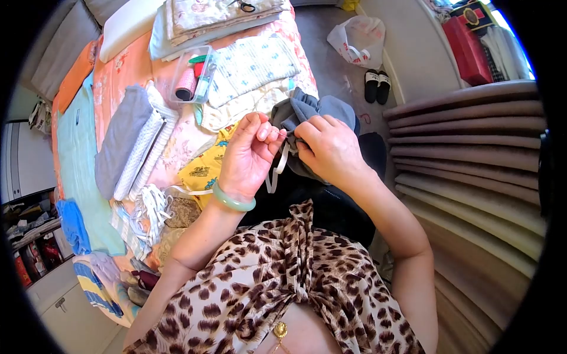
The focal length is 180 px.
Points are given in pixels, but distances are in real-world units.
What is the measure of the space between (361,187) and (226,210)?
0.685 ft

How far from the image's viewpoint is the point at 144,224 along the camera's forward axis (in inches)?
19.85

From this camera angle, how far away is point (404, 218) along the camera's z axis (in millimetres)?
242

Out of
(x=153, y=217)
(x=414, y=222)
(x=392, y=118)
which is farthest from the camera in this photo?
(x=392, y=118)

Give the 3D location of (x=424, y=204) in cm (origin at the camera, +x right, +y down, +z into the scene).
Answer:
(76.3, 14.8, 69.5)

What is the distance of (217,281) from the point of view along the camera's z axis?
194 millimetres

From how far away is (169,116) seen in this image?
1.400 feet

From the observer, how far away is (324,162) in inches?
10.05

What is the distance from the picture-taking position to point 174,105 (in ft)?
1.510

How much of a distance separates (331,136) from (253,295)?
230 mm

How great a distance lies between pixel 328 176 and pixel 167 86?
0.538 metres

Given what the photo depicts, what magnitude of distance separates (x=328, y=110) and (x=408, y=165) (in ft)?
2.594

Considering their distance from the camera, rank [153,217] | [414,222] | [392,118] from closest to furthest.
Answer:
[414,222]
[153,217]
[392,118]

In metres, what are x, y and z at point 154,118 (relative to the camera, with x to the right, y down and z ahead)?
(-0.321, -0.152, 0.384)

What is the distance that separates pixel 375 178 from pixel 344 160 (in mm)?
65

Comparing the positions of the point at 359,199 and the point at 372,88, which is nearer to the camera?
the point at 359,199

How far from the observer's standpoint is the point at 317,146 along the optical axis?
0.819 feet

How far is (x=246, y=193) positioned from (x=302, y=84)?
0.358 m

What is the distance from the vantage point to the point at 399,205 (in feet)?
0.823

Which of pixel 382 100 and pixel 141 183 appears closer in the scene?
pixel 141 183

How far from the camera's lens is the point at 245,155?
0.834 feet

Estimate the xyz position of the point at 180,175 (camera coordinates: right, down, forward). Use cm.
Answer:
(-26.4, -0.1, 45.3)
